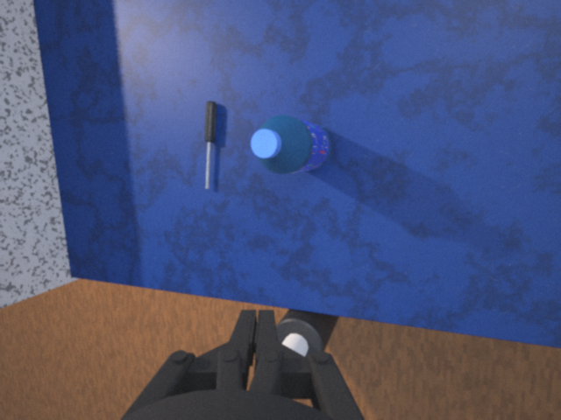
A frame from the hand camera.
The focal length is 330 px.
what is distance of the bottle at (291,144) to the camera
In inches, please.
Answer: about 14.3 inches
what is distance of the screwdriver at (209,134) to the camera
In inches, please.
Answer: about 21.2 inches
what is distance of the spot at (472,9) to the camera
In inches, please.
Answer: about 15.7 inches
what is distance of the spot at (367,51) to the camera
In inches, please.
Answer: about 17.7 inches
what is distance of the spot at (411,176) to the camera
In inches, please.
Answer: about 17.8 inches
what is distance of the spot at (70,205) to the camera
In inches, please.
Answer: about 28.0 inches
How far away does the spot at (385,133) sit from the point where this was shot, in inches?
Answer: about 18.0 inches
